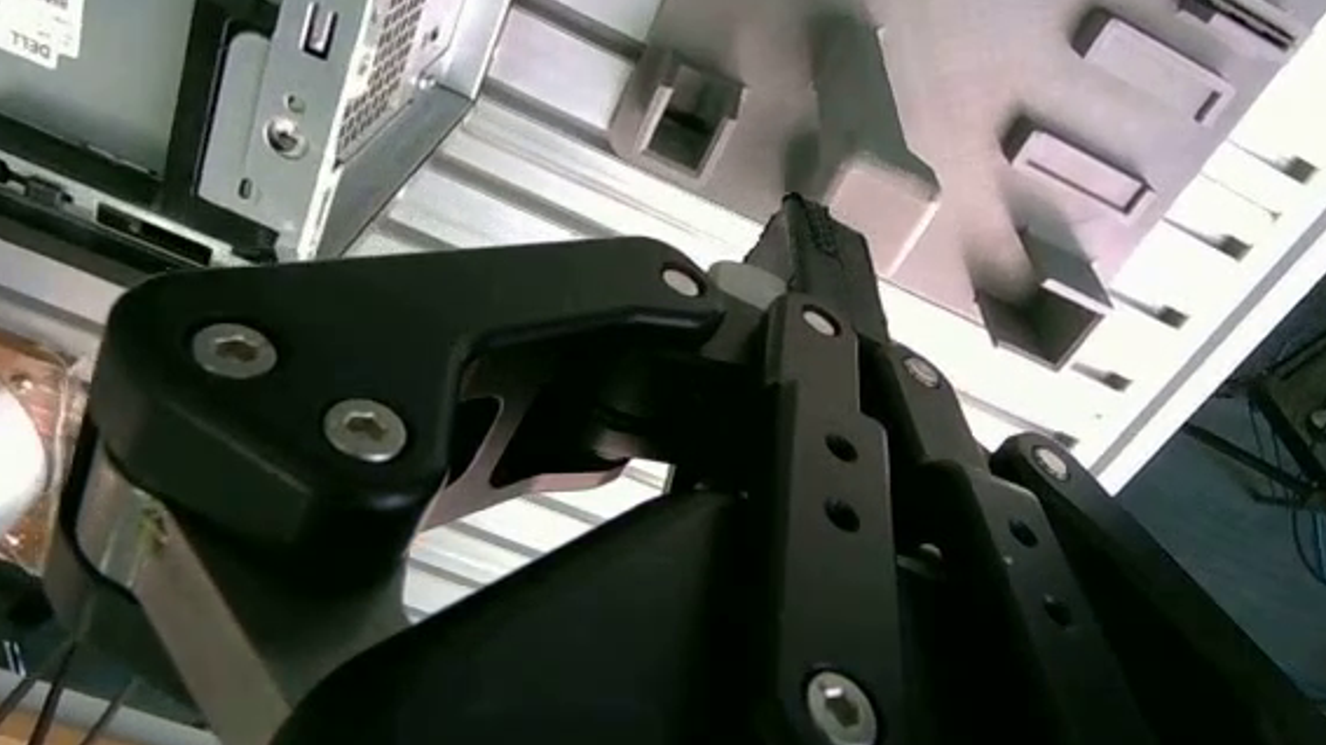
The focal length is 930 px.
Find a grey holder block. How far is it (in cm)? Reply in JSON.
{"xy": [1046, 329], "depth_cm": 39.1}
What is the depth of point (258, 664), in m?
0.07
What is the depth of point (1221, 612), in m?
0.10
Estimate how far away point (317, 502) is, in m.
0.07
